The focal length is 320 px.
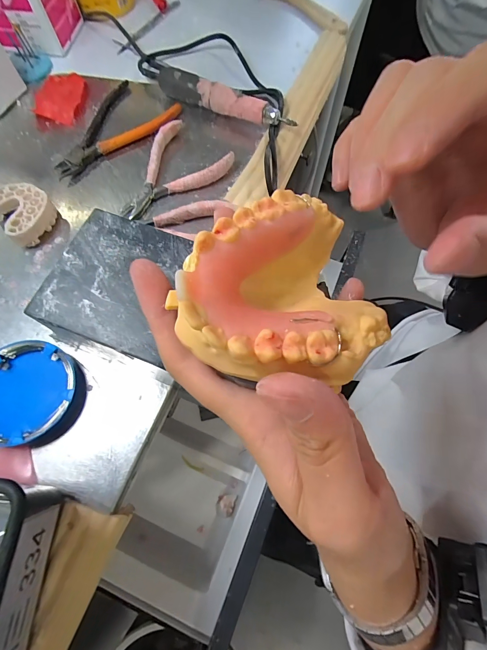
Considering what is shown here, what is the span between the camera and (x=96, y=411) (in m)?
0.252

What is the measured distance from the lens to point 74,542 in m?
0.214

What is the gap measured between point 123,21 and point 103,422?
1.827 feet

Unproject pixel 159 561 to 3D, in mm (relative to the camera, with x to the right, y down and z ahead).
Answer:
(-88, 247, 335)

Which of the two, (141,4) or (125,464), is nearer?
(125,464)

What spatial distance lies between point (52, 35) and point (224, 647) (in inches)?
25.91

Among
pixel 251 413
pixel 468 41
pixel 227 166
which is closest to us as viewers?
pixel 251 413

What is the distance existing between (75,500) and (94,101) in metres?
0.407

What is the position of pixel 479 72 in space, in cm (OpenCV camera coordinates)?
(6.7, -7.2, 9.1)

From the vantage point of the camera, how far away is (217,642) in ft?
0.886

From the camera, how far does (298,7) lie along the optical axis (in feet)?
1.451

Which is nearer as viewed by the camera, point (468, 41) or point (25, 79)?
point (25, 79)

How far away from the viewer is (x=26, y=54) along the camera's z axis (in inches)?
15.22

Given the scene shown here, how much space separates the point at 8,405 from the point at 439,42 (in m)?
1.099

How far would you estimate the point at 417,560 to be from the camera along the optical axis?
0.536 feet

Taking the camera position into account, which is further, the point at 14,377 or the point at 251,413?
the point at 14,377

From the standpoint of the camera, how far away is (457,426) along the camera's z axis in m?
0.248

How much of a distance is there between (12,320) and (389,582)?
0.323m

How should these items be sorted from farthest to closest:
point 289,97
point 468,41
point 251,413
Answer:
point 468,41 > point 289,97 > point 251,413

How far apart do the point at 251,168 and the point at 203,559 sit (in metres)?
0.421

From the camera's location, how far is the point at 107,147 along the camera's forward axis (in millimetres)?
340

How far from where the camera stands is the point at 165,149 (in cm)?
34.9

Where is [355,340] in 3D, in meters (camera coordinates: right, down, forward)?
(0.038, 0.005, 0.108)
